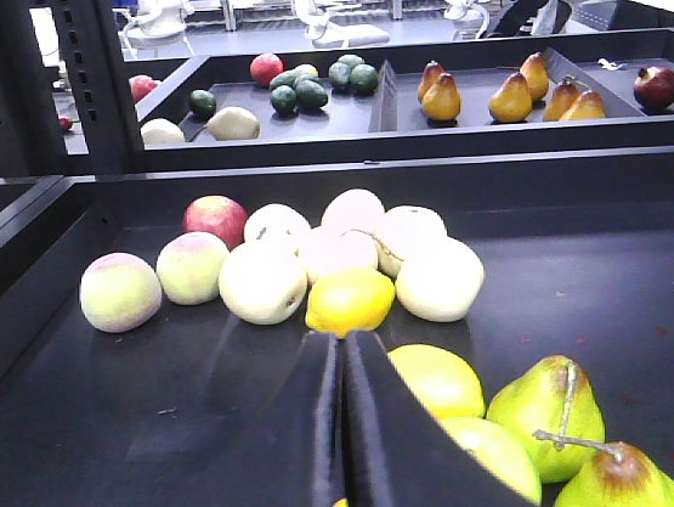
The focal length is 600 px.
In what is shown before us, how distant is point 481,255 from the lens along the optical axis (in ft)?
2.296

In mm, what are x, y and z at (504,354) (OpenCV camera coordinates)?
(148, 90, 541)

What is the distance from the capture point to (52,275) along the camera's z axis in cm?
67.7

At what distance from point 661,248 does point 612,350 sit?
214mm

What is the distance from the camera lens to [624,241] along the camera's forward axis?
27.75 inches

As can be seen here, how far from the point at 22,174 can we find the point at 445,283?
628 mm

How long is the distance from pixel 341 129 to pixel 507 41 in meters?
0.600

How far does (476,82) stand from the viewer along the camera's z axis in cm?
140.7

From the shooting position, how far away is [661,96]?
3.555 feet

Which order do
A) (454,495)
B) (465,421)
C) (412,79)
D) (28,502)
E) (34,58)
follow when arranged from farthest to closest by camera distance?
(412,79)
(34,58)
(28,502)
(465,421)
(454,495)

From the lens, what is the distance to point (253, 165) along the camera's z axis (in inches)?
35.29

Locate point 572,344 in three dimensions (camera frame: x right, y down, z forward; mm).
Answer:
(211, 81, 547)

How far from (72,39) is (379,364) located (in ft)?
2.554

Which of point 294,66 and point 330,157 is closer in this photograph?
point 330,157

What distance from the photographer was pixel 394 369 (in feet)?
0.325

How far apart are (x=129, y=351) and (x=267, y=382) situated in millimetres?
148

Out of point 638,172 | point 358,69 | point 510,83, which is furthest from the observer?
point 358,69

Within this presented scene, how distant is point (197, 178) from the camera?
0.793 m

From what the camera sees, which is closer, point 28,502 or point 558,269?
point 28,502

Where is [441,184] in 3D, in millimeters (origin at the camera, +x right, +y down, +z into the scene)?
(136, -91, 787)

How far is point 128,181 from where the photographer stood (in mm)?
798

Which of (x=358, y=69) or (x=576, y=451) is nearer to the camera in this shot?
(x=576, y=451)

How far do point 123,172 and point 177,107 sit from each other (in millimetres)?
472
